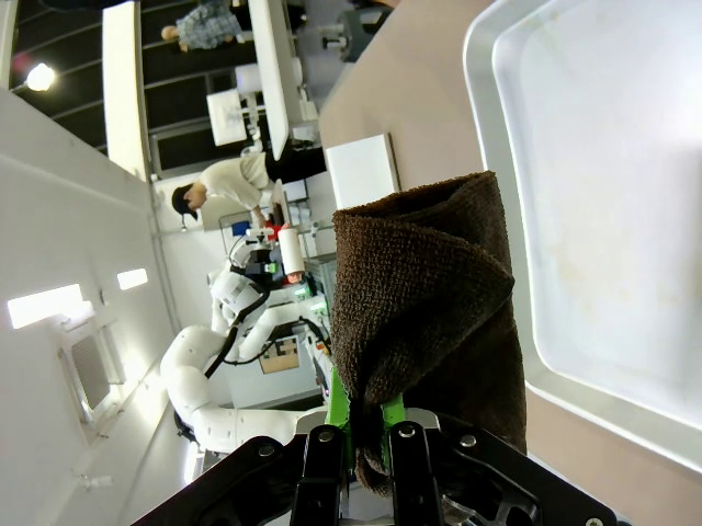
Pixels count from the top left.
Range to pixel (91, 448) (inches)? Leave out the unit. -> 83.7
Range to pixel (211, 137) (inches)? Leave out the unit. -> 201.3
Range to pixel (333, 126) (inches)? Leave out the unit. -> 36.9
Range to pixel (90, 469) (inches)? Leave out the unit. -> 79.0
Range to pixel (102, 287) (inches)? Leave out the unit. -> 122.4
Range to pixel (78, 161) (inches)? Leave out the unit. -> 117.6
